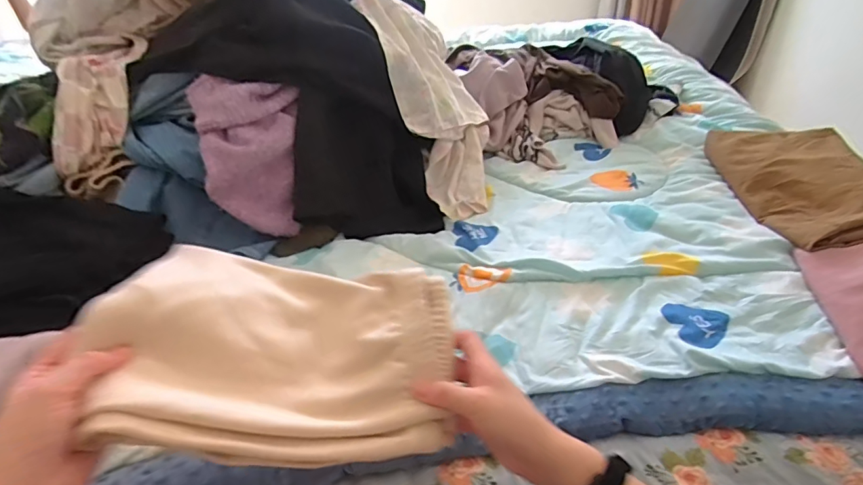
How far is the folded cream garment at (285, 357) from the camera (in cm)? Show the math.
Edge pixels: (72, 330), (453, 367)
Actual size ≈ 34.0 cm
Size in pixels = √((453 - 72)² + (367 - 330)²) = 383 px
Focal length ≈ 480 px
Distance from the camera = focal length · actual size / size in pixels = 480 · 34.0 / 383 = 42.6 cm
